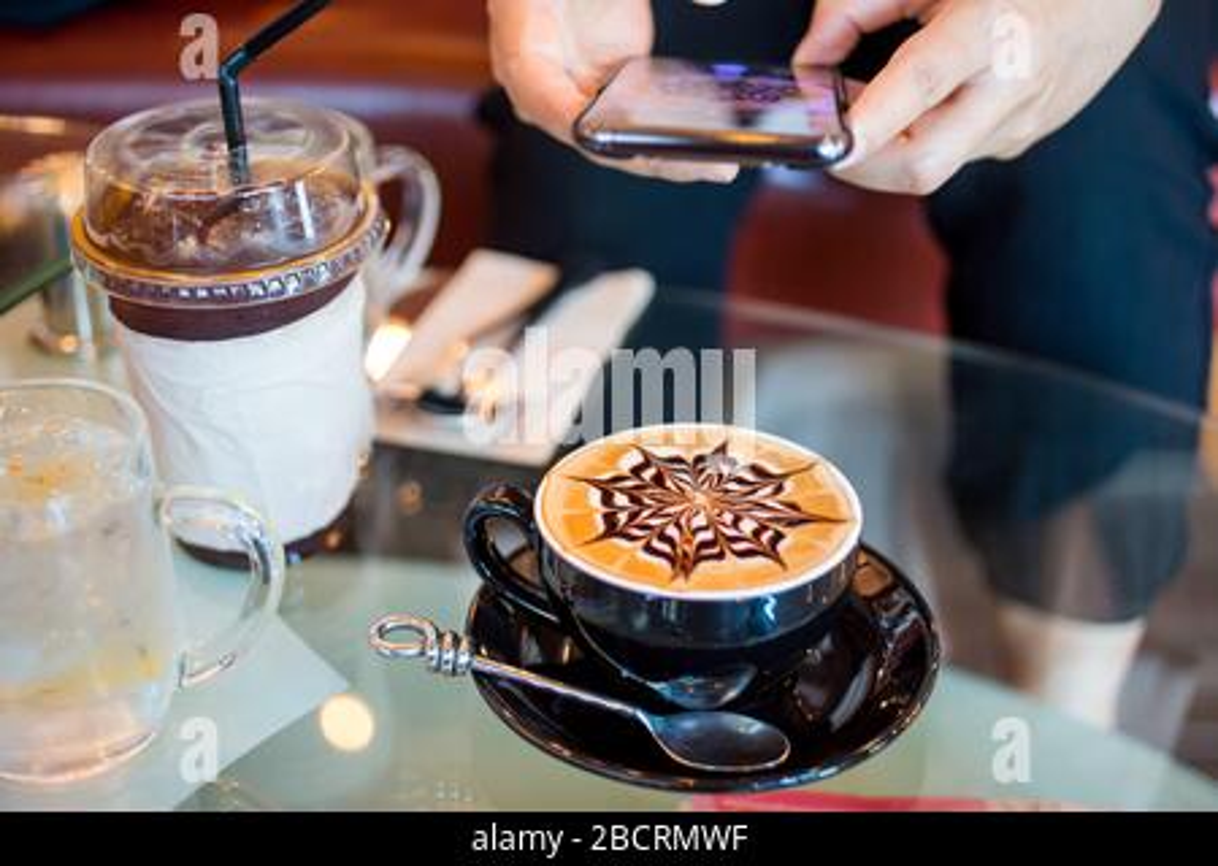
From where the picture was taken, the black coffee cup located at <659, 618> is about 745 mm away.
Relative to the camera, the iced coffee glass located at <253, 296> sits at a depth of 807 mm.
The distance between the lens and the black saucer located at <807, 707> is 793 mm.
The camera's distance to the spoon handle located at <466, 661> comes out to 794 mm.
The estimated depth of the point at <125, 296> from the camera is 811 mm.
